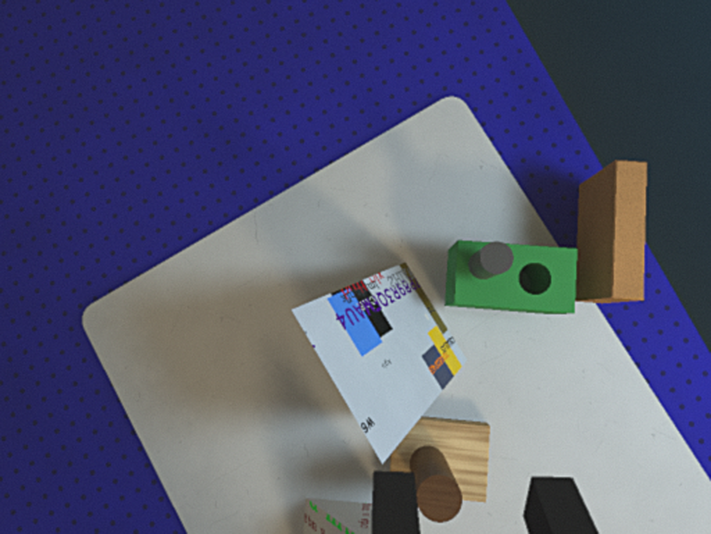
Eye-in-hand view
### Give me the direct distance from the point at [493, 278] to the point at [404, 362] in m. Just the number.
0.081

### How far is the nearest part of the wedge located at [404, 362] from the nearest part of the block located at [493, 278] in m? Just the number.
0.007

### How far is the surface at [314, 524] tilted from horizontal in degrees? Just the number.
54

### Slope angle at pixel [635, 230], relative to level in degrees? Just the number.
0

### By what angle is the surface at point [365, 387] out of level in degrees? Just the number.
60

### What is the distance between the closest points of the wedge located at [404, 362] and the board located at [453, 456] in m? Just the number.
0.004

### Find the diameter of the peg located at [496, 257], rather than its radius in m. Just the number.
0.019

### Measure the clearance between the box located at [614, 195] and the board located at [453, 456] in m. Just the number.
0.107

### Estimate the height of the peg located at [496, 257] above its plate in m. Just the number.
0.038

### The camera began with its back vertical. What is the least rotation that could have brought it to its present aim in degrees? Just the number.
83

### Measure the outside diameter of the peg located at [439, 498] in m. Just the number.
0.025

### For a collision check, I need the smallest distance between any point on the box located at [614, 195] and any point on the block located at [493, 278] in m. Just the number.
0.016

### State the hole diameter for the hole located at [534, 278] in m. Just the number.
0.021

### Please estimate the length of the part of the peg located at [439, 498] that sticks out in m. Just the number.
0.065

